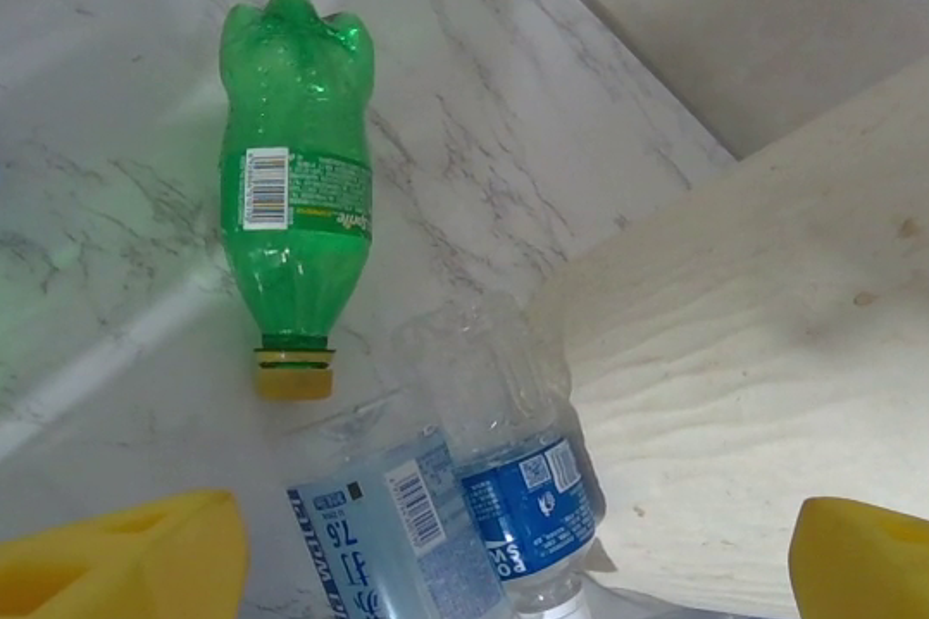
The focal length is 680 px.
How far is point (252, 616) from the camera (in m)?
0.256
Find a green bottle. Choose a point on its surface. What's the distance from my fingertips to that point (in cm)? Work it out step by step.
Where the fingertips would meet: pixel (518, 528), depth ~ 9.5 cm
Green bottle: pixel (299, 183), depth ~ 25.3 cm
Forward = object depth - fingertip depth = 25.3 - 9.5 = 15.8 cm
Right of the fingertips ~ -8.1 cm
Down from the fingertips ~ -8.0 cm
Distance = sqrt(forward**2 + right**2 + down**2) = sqrt(15.8**2 + (-8.1)**2 + (-8.0)**2) = 19.5 cm
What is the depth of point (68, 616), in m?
0.061
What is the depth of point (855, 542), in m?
0.079
